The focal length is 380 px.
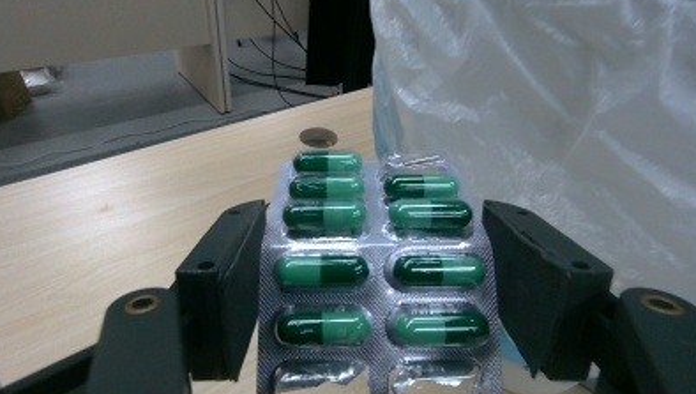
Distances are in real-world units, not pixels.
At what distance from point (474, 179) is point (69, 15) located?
1554mm

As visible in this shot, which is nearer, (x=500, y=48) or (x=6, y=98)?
(x=500, y=48)

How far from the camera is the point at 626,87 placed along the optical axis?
0.410ft

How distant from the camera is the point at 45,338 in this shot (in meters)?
0.260

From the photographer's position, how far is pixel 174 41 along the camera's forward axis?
1.473 meters

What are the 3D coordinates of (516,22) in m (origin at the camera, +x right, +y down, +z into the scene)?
(0.061, -0.063, 0.140)

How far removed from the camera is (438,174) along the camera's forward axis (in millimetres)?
107

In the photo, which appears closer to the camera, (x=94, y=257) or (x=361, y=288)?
(x=361, y=288)

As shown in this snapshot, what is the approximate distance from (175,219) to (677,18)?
0.363 metres

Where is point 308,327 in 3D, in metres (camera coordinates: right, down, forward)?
(-0.008, 0.027, 0.078)

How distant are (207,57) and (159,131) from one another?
38.4 cm

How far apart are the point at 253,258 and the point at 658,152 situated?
132 millimetres

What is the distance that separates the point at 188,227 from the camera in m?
0.351

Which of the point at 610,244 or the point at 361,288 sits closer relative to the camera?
the point at 361,288

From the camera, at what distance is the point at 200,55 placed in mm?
1719

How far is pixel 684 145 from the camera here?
0.397 feet

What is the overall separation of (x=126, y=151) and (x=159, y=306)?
1.682m

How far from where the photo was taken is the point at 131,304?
0.214 ft

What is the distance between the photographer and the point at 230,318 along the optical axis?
0.234 ft

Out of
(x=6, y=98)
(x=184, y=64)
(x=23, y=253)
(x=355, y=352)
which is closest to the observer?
(x=355, y=352)

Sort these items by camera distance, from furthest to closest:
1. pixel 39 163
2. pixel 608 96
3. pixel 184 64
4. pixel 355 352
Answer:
1. pixel 184 64
2. pixel 39 163
3. pixel 608 96
4. pixel 355 352

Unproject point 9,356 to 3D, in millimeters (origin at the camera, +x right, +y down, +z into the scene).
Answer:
(-224, 105, 249)

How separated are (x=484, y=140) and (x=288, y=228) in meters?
0.104
